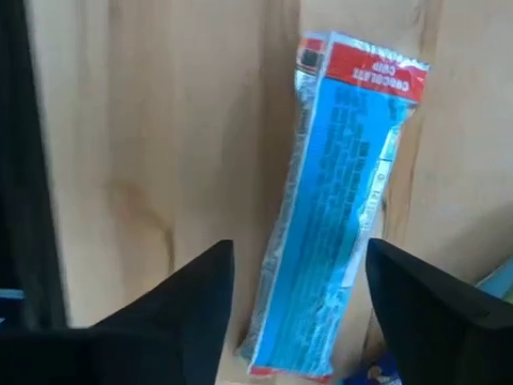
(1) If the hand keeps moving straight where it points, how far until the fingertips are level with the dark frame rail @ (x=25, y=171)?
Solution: Approx. 41 mm.
